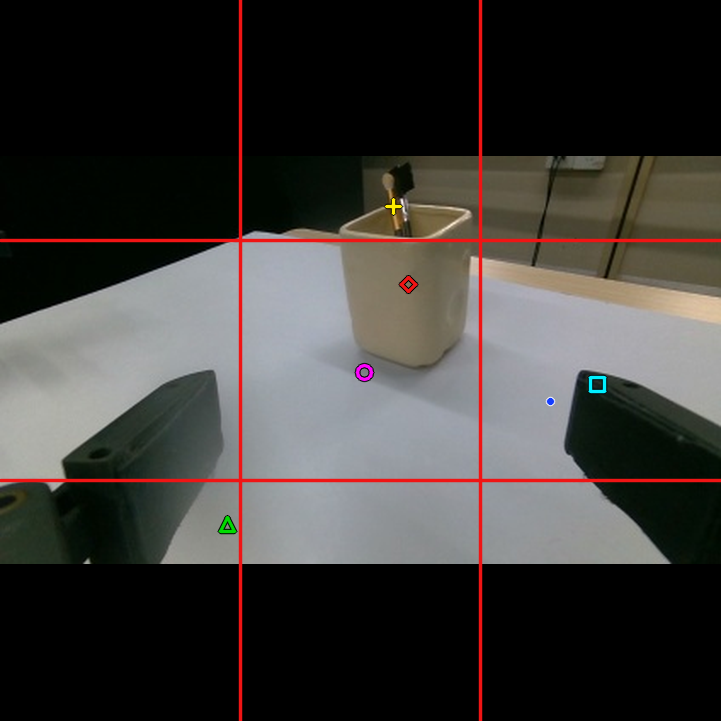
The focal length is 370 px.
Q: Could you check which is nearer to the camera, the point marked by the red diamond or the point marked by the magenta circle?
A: The point marked by the red diamond is in front.
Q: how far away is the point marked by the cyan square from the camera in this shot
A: Estimated at 8.1 centimetres.
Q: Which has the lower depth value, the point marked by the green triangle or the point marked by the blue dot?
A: The closer one is the point marked by the green triangle.
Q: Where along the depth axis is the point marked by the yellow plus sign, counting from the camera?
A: Maybe 30.9 centimetres.
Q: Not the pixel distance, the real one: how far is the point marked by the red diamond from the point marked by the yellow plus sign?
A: Estimated: 9.3 centimetres.
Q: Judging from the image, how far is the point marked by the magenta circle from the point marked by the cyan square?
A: Somewhere around 23.6 centimetres.
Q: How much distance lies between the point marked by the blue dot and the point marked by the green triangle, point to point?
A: Around 22.6 centimetres, point to point.
